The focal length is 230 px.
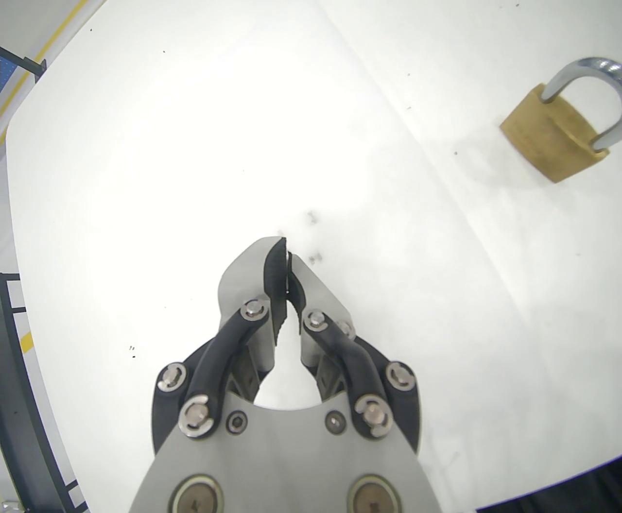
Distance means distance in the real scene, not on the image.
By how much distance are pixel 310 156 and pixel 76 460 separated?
0.403m

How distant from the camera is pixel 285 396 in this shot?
0.526 feet

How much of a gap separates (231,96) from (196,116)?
36 millimetres

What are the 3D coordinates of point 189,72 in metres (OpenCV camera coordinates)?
(-0.093, -0.167, 0.198)

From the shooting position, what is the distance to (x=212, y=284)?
18.3 cm

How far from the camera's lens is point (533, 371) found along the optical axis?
0.120m

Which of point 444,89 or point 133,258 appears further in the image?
point 133,258

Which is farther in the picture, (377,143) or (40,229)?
(40,229)

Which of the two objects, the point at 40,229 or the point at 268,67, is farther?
the point at 40,229

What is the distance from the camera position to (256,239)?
173 mm

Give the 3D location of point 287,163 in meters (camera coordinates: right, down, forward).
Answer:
(-0.005, -0.070, 0.168)

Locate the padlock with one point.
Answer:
(554, 138)

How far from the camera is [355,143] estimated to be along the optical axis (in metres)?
0.154

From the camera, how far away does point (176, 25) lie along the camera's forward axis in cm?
20.5

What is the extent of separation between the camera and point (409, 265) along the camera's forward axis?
0.142 metres

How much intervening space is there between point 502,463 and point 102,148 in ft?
1.350

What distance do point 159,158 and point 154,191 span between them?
0.101ft

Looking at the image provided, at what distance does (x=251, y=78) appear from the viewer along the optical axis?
180 mm
